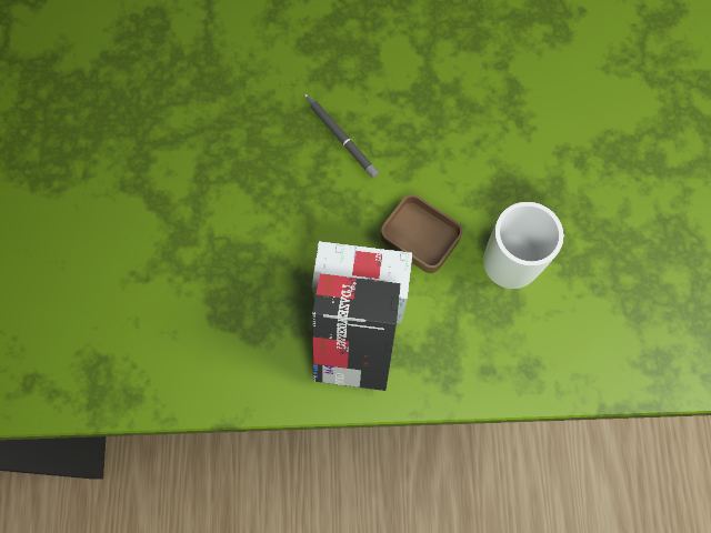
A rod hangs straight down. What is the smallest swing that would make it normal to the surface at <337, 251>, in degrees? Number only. 0
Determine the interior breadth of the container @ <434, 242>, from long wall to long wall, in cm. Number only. 5
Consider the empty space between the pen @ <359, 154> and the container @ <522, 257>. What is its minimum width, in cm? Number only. 14
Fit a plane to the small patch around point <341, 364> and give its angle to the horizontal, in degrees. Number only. 71
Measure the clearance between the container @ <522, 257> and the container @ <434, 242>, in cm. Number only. 3
